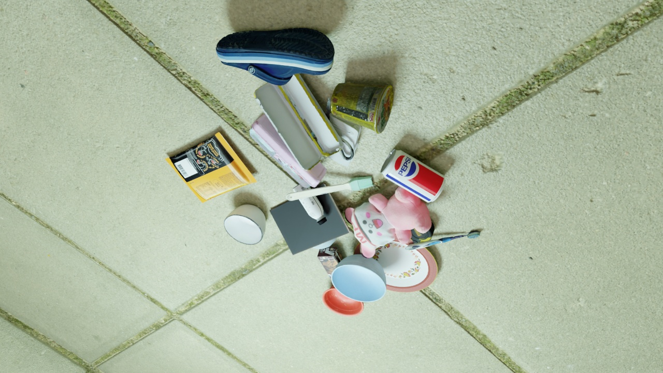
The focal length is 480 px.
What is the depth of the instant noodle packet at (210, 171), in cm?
126.1
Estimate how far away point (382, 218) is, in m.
1.11
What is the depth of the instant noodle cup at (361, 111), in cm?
97.1
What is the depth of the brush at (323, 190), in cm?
115.8
